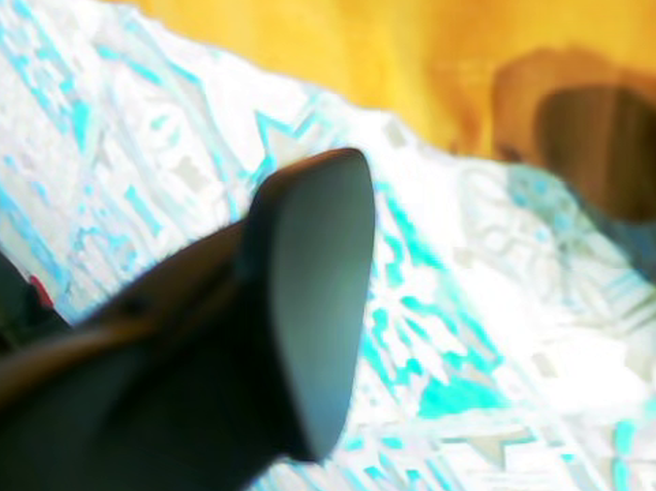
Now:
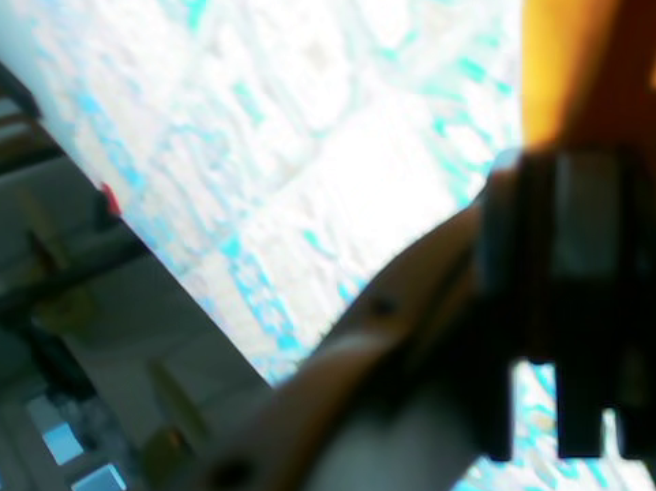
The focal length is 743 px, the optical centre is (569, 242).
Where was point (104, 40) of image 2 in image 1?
[6, 144]
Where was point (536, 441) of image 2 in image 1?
out of view
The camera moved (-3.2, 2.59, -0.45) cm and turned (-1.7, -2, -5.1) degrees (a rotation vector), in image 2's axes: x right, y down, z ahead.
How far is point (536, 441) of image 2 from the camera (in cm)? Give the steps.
Match in image 1: out of view, so can't triangulate
Depth by eye: about 30.3 cm
